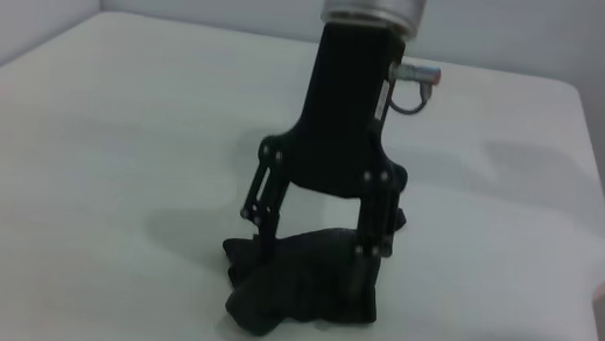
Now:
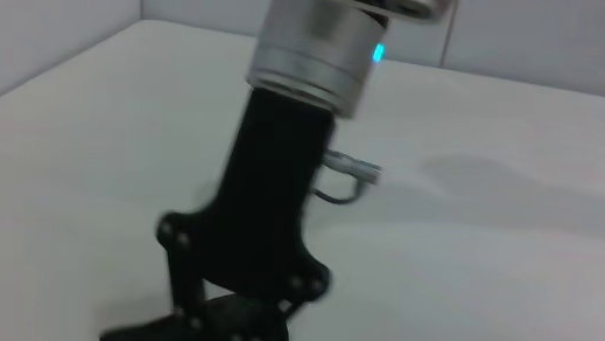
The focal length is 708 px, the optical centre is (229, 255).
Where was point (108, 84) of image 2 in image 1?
[66, 79]
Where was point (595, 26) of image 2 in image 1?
[548, 12]
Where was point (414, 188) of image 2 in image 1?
hidden
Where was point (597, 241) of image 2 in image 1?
[544, 226]
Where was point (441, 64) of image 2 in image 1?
hidden
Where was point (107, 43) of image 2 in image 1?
[66, 37]
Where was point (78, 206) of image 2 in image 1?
[30, 202]
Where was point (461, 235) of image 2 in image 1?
[410, 223]
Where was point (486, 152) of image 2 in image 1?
[440, 140]
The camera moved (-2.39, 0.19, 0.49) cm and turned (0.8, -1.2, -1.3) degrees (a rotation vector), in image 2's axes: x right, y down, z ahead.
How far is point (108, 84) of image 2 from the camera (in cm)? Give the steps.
Same point in image 1: (66, 79)
Lens distortion: small
With the camera's turn undone = (66, 79) rotated by (-0.8, 1.2, 1.3) degrees = (86, 87)
Disparity in x = 86 − 108 = -22 px
Pixels from centre = 86 − 229 = -143 px
Depth = (focal length × move right − pixels from centre × move ahead) ÷ disparity = (708 × (-2.39) − (-143) × 0.49) ÷ (-22) = (-1692.12 − (-70.07)) ÷ (-22) = -1622.05 ÷ (-22) = 73.7 cm
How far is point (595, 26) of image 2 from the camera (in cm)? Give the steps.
Same point in image 1: (548, 12)
Lens distortion: small
With the camera's turn undone = (548, 12) rotated by (-0.8, 1.2, 1.3) degrees = (570, 28)
Disparity in x = 570 − 595 = -25 px
Pixels from centre = 570 − 229 = 341 px
Depth = (focal length × move right − pixels from centre × move ahead) ÷ disparity = (708 × (-2.39) − 341 × 0.49) ÷ (-25) = (-1692.12 − 167.09) ÷ (-25) = -1859.21 ÷ (-25) = 74.4 cm
